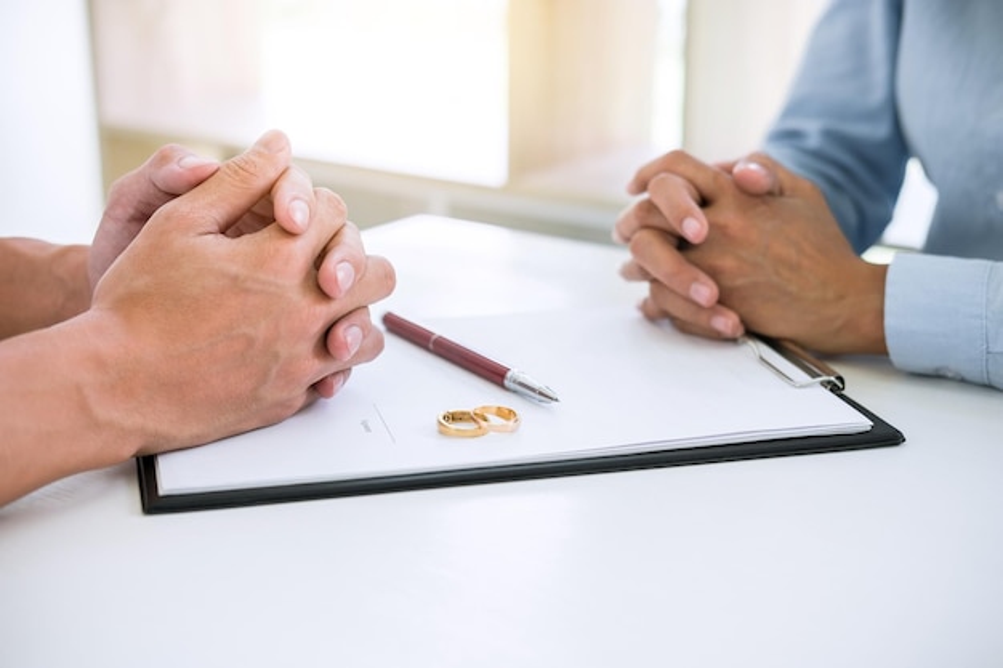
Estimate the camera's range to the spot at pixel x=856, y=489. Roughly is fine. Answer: 0.72 meters
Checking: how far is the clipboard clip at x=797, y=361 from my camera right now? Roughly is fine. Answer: 0.85 meters
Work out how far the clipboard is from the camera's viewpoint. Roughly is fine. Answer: 0.73 meters
